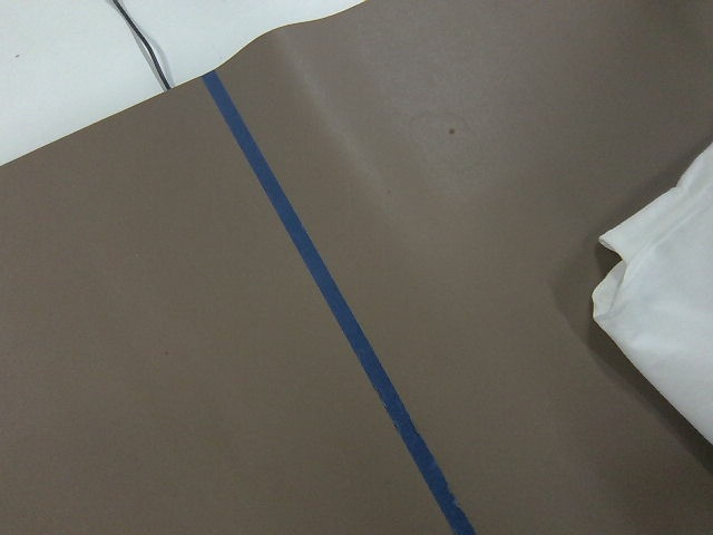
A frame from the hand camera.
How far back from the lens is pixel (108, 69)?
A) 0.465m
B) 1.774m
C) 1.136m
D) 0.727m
A

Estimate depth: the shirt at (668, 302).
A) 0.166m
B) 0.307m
B

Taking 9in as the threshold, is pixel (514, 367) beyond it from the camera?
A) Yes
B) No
A

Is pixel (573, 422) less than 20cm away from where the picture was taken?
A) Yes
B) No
B

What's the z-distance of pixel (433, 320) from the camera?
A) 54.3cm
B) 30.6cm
B

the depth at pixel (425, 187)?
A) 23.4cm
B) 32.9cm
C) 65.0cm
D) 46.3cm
B

